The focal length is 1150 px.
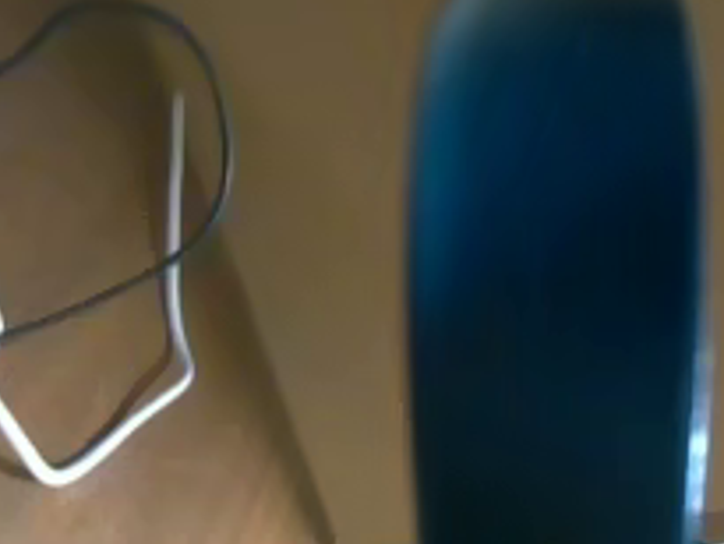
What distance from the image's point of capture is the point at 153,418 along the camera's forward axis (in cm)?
80.6

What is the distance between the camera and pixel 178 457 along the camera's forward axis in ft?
2.71

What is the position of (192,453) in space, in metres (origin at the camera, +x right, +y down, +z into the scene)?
(-0.117, 0.131, 0.849)

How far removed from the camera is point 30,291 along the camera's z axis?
0.71 m

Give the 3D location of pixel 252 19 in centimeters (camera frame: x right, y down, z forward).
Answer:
(-7.7, -18.8, 91.5)

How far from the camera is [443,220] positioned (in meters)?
0.05

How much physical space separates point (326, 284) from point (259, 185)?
3.79 inches

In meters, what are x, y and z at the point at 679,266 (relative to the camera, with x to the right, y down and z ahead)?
(0.014, 0.000, 0.050)

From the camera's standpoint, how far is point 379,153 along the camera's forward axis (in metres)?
0.93

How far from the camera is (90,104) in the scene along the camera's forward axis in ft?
2.71

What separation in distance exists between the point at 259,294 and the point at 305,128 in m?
0.15

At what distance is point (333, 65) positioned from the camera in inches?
35.87

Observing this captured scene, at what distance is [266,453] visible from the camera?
972 mm

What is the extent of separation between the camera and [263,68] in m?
0.93
